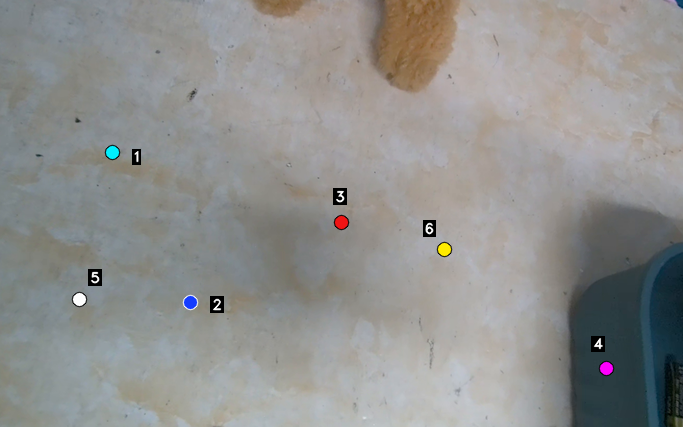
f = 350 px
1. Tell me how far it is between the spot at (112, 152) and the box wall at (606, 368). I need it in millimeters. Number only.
308
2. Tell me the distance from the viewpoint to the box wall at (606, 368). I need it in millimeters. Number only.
177
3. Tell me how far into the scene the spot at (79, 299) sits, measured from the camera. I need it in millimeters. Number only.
196
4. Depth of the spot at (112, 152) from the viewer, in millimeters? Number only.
224
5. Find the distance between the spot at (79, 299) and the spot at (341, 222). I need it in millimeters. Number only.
141
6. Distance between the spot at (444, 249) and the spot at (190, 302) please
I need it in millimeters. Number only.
155
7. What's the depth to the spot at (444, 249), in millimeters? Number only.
227
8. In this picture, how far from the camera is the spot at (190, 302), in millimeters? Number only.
201
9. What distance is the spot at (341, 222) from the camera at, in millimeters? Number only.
225
